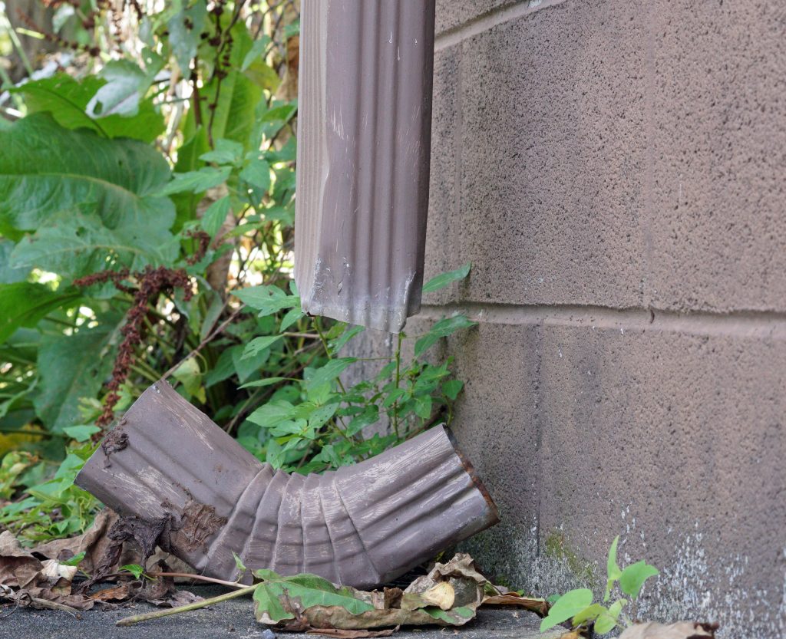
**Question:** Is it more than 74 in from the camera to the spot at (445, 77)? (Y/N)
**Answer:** N.

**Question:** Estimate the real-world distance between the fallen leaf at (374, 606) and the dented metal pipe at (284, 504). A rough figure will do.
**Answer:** 5 in.

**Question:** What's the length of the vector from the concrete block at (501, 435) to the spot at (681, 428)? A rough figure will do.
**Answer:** 8 in.

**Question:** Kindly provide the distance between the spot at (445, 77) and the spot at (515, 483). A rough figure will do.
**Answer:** 13 in.

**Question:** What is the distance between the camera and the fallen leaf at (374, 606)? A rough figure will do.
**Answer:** 35 in.

